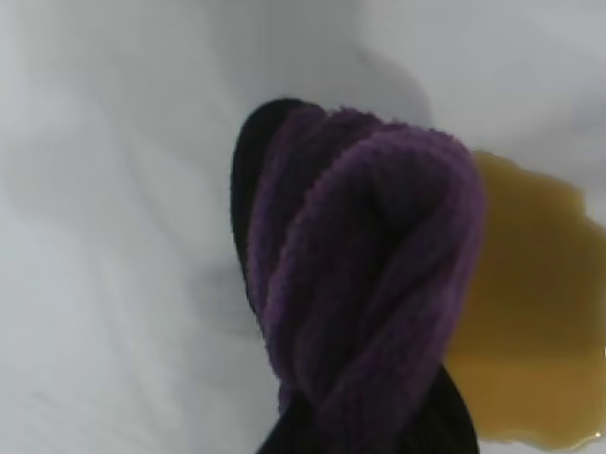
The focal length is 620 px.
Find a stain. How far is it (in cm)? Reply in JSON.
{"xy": [545, 341], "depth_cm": 14.6}
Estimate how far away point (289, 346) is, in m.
0.11
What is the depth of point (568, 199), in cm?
13.8
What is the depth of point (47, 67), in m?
0.19
